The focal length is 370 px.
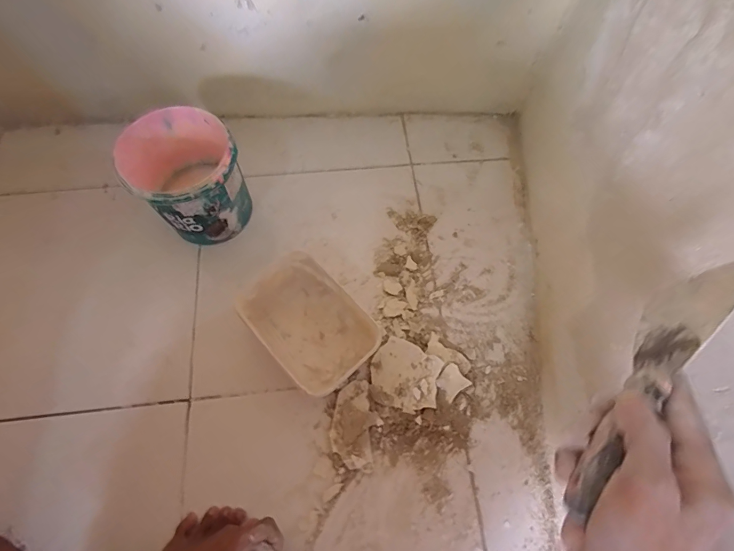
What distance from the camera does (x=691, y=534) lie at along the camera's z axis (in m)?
0.20

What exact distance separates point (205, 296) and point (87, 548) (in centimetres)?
36.8

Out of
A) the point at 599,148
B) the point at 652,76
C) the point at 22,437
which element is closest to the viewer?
the point at 652,76

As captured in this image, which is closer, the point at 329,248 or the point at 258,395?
the point at 258,395

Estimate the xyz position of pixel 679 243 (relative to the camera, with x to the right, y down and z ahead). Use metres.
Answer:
(0.289, -0.030, 0.344)

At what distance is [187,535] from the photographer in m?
0.49

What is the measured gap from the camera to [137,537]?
0.50m

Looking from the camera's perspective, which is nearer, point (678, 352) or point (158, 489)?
point (678, 352)

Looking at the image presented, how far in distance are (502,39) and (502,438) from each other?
0.66 meters

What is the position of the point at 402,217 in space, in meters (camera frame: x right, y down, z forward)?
(0.066, -0.108, 0.691)

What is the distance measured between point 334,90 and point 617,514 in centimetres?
74.7

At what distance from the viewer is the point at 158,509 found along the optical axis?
51.9 cm

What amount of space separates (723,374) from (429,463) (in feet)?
1.20

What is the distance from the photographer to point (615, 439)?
23.8 centimetres

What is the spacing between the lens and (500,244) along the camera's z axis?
677 mm

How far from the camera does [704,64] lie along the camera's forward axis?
334 mm

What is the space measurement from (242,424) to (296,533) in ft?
0.54

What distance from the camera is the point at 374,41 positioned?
0.63 meters

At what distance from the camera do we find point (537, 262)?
2.129 ft

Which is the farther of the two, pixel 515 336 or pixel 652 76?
pixel 515 336

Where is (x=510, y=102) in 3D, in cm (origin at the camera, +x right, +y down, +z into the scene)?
(29.2, -35.3, 75.9)

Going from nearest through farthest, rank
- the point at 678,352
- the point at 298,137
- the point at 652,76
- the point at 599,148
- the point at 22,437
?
the point at 678,352, the point at 652,76, the point at 599,148, the point at 22,437, the point at 298,137

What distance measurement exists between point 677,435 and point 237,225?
2.045ft
